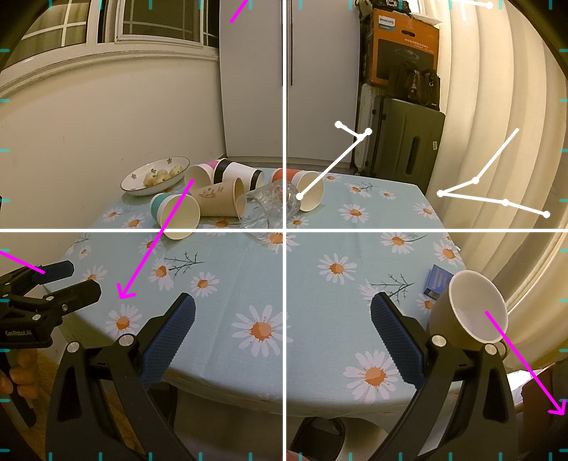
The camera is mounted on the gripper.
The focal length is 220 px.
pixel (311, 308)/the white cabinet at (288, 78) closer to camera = pixel (311, 308)
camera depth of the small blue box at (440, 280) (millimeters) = 248
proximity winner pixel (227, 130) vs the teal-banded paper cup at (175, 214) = teal-banded paper cup at (175, 214)
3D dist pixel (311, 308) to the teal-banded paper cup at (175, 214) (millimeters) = 249
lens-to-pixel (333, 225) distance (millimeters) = 367
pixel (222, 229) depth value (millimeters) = 360
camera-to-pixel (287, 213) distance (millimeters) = 343
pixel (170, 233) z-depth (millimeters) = 321
